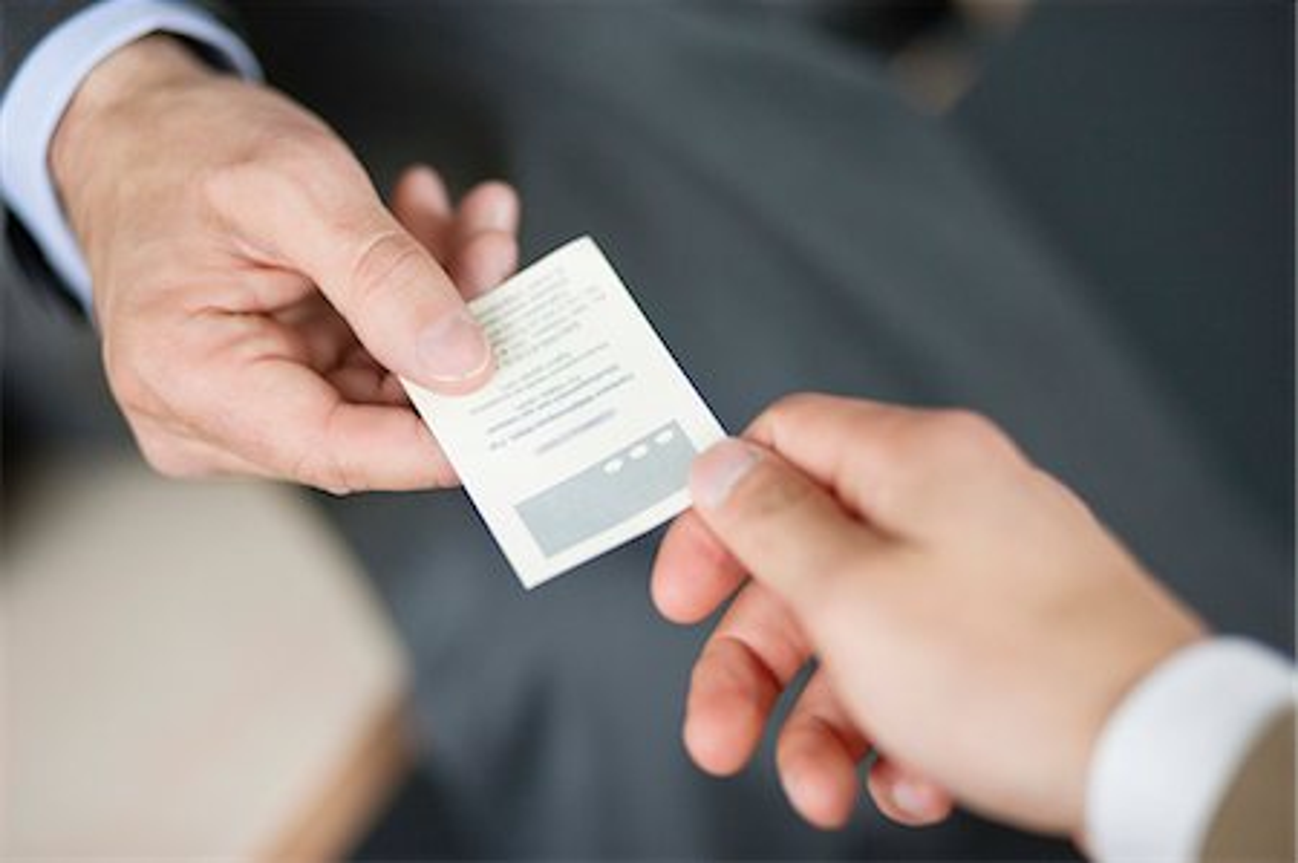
the white business card vs the point at (x=731, y=157) closest: The white business card
viewer distance to the point at (x=269, y=246): 54.8 cm
the point at (x=468, y=414) depth: 51.4 cm
depth of the point at (x=275, y=362): 54.5 cm
